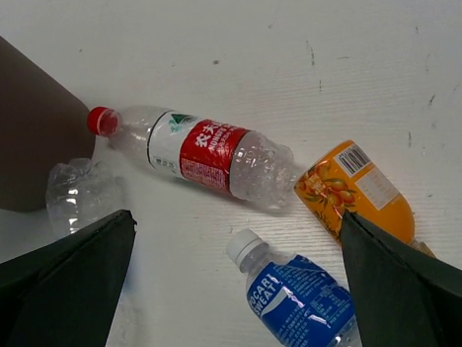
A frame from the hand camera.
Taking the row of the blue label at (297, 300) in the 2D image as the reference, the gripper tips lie above it.
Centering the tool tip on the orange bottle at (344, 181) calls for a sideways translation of 0.072 meters right.
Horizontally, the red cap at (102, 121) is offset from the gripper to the left.
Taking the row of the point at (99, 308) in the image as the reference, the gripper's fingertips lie above it.
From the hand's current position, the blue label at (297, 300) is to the right.
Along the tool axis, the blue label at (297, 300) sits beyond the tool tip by 0.025 meters.
